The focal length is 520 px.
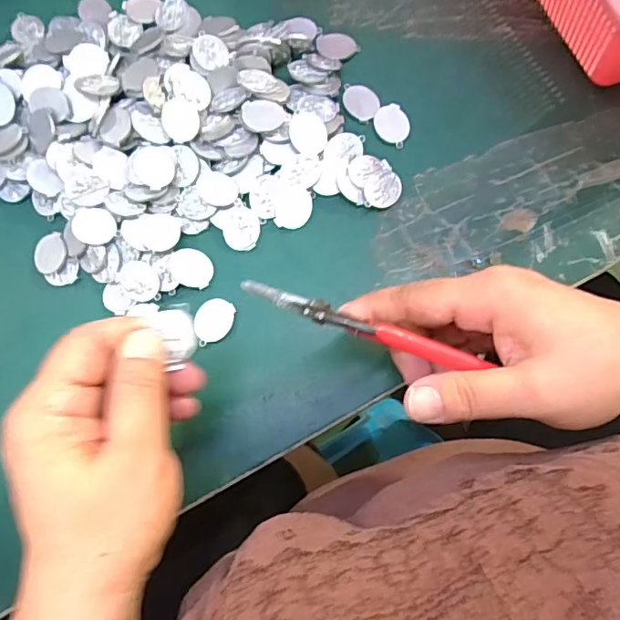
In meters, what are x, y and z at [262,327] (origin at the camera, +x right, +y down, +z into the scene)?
(-0.027, 0.010, 0.301)

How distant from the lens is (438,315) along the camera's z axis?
23.1 cm

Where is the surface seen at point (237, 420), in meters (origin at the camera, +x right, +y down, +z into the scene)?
(-0.041, 0.062, 0.294)

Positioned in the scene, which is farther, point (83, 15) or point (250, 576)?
point (83, 15)

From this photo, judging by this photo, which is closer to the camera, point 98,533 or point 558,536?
point 558,536

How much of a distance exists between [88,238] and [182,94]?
10.3cm

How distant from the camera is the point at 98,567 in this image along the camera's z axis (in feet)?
0.606

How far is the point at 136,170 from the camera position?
310 millimetres

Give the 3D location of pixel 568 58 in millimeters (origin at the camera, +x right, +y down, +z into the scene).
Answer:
(161, -156, 326)

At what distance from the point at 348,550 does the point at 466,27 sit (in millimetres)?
319

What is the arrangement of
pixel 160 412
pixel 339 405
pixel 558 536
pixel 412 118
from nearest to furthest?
pixel 558 536
pixel 160 412
pixel 339 405
pixel 412 118

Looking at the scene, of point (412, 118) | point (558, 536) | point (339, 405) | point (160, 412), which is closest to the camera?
point (558, 536)

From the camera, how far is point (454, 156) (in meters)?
0.322

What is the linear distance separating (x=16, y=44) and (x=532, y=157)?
33.8cm

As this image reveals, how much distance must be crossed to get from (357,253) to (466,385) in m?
0.123

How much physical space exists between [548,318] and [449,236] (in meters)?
0.113

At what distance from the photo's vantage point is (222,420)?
294mm

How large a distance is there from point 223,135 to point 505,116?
174mm

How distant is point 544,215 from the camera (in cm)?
30.8

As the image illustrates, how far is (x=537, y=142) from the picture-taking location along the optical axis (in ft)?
1.045

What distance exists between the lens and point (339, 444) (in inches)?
33.67

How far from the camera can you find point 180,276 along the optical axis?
306mm

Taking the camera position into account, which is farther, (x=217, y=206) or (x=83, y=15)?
(x=83, y=15)
